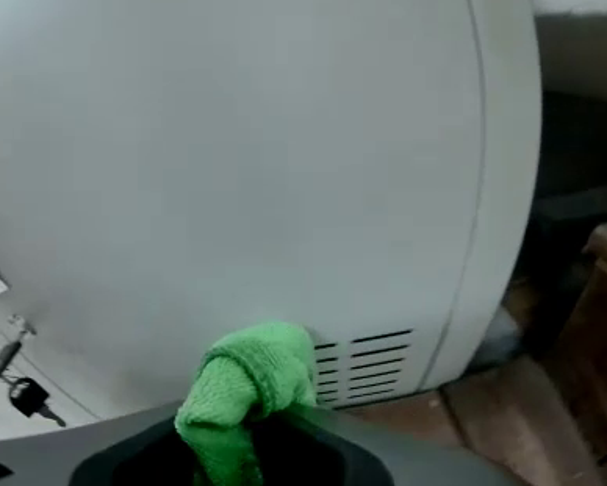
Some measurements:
Where along the depth axis is the spot at pixel 255,355, counting from the camera?

About 8.0 cm

Give a pixel on the cloth, and its distance along the optical axis in cm.

238,405, 6.8 cm

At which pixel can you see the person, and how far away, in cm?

Not in this picture

